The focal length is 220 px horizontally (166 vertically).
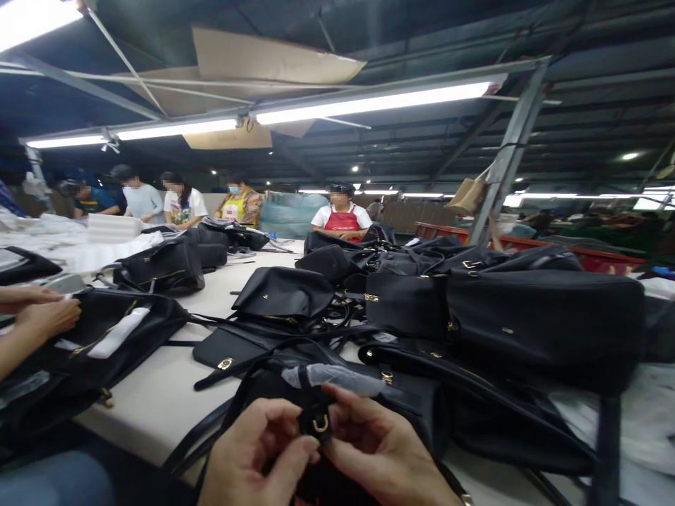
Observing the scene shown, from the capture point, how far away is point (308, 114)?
4.078 ft

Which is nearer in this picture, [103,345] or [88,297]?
[103,345]

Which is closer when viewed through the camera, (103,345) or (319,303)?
(103,345)

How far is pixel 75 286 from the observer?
590 millimetres

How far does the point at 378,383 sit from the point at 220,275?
2.823 feet

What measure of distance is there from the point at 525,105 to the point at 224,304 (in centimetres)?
158.0

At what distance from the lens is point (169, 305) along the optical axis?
17.54 inches

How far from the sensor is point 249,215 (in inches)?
72.35

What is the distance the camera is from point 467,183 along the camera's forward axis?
1.268 m

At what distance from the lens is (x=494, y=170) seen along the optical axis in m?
1.259

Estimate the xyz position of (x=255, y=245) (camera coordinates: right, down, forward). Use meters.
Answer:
(-0.537, -0.067, 1.364)

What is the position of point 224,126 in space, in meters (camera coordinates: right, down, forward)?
(-0.742, -1.123, 1.327)

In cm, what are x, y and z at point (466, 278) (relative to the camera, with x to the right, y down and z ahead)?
(26.4, 7.1, 54.3)

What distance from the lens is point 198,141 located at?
147.6 cm

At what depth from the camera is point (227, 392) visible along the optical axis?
14.16 inches

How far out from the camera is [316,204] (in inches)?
120.20

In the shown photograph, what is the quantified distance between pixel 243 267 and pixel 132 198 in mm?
2256

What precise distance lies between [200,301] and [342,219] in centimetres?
141.1

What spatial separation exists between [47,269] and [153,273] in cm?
60.7

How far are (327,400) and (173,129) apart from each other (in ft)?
7.089
